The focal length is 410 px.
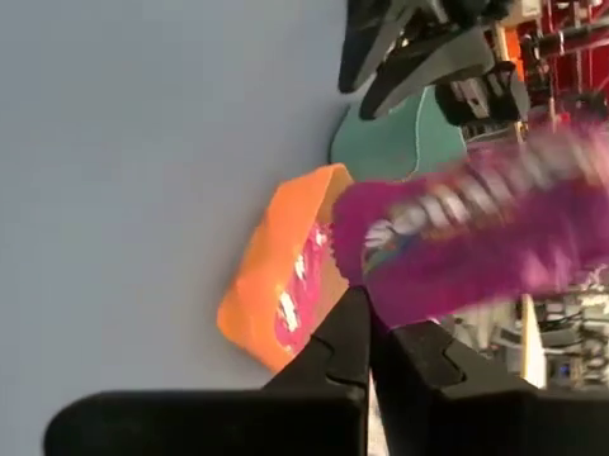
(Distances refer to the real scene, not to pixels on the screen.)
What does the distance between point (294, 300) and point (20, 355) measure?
0.216 meters

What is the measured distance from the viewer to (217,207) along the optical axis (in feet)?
1.138

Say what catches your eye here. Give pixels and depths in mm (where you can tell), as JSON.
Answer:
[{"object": "blurred magenta packet", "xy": [509, 224]}, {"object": "orange bin", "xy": [287, 275], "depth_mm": 311}]

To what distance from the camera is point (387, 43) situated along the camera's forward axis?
20.0 centimetres

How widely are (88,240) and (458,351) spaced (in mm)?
247

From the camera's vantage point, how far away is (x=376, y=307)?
0.090 meters

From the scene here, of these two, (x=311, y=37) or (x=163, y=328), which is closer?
(x=163, y=328)

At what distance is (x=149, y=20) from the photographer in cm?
30.2

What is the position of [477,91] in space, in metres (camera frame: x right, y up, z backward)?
(0.111, 0.087, -0.257)

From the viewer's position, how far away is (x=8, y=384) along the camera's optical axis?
222 millimetres

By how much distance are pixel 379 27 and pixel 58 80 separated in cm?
18.8

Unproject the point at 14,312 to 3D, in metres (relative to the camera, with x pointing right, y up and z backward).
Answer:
(-0.152, -0.045, -0.225)

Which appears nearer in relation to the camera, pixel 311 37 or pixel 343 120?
pixel 311 37

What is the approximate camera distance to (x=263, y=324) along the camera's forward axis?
29.4 centimetres

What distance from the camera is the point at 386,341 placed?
8.0 centimetres

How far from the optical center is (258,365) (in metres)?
0.379

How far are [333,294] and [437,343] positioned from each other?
0.369 metres
